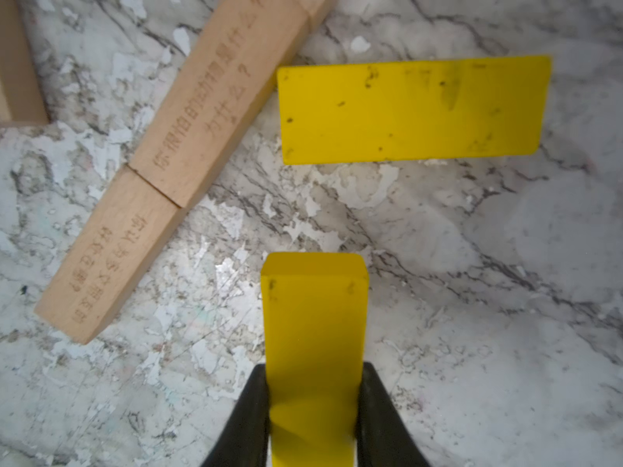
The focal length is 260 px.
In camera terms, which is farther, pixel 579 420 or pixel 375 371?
pixel 579 420

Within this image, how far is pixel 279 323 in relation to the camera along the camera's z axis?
69mm

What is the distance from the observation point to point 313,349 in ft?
0.23

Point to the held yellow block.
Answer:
[314, 315]

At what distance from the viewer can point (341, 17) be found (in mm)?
97

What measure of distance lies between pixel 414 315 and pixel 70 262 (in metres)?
0.15

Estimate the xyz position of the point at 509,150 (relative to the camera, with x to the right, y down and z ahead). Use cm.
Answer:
(7.1, -2.8, 9.5)

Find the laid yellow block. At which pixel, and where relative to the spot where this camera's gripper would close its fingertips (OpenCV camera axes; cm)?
[411, 109], offset (3.6, -9.0, -0.4)

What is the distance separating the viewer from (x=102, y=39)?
0.10 m

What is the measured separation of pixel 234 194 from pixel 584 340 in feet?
0.59

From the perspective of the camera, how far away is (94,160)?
0.11 meters

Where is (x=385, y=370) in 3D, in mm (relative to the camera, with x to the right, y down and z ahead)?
(37, 65, 134)

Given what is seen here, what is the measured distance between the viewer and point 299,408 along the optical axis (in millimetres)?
75

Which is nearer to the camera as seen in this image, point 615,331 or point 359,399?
point 359,399

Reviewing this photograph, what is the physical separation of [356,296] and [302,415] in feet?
0.12

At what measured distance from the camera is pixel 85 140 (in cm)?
10.4

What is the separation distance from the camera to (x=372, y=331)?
128 millimetres

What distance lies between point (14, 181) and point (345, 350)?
0.15 metres
